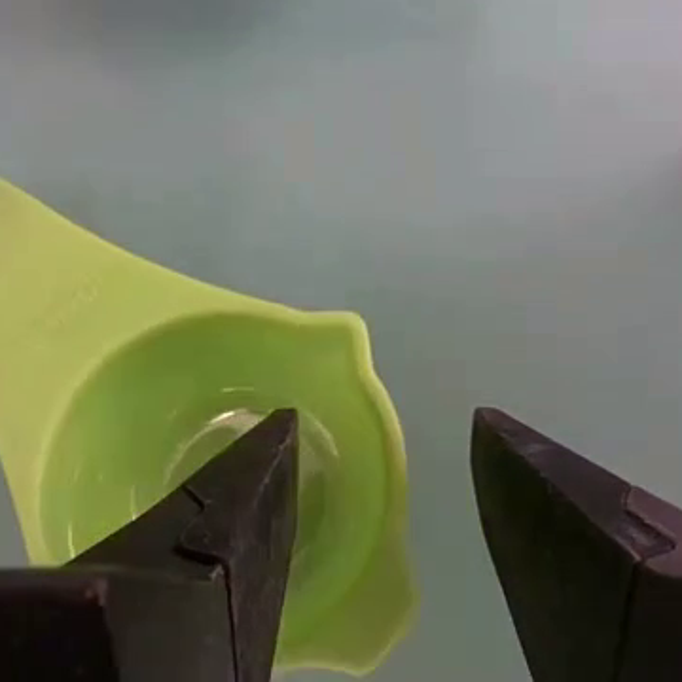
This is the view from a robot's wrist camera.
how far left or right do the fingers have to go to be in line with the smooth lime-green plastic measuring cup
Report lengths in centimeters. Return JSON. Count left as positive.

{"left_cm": 5.5}

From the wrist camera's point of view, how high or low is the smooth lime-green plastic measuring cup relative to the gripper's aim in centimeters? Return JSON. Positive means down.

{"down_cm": -0.6}

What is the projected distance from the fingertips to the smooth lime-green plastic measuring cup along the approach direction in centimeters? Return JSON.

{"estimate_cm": 2.1}

